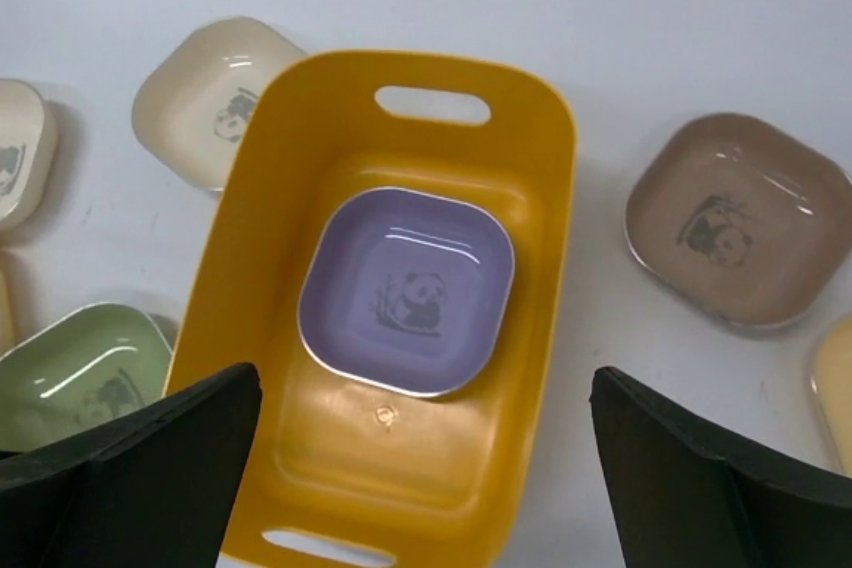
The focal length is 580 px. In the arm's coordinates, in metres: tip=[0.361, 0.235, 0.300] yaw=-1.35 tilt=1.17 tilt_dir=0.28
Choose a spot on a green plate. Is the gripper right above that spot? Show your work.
Green plate: at (95, 367)
Going straight down, the gripper lands at: (490, 444)
Offset right in the picture ≈ -0.313 m
Offset up in the picture ≈ 0.058 m
Picture right, in the arm's axes = (cos(yaw), sin(yaw)) = (cos(-1.35), sin(-1.35)) = (0.219, -0.976)
Picture up, in the arm's axes = (-sin(yaw), cos(yaw)) = (0.976, 0.219)
Move = offset right × picture right + offset up × picture up = -0.313 × (0.219, -0.976) + 0.058 × (0.976, 0.219) = (-0.012, 0.318) m
Target = tip + move = (0.361, 0.235) + (-0.012, 0.318) = (0.349, 0.553) m
Distance to move = √((-0.012)² + 0.318²) = 0.318 m
Lined up (within 0.02 m)? 0.318 ≥ 0.02, so no
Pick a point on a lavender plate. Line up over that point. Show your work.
Lavender plate: at (407, 287)
Going straight down, the gripper lands at: (490, 444)
Offset right in the picture ≈ -0.059 m
Offset up in the picture ≈ 0.112 m
Picture right, in the arm's axes = (cos(yaw), sin(yaw)) = (cos(-1.35), sin(-1.35)) = (0.219, -0.976)
Picture up, in the arm's axes = (-sin(yaw), cos(yaw)) = (0.976, 0.219)
Move = offset right × picture right + offset up × picture up = -0.059 × (0.219, -0.976) + 0.112 × (0.976, 0.219) = (0.096, 0.082) m
Target = tip + move = (0.361, 0.235) + (0.096, 0.082) = (0.457, 0.317) m
Distance to move = √(0.096² + 0.082²) = 0.126 m
Lined up before moving (within 0.02 m)? 0.126 ≥ 0.02, so no
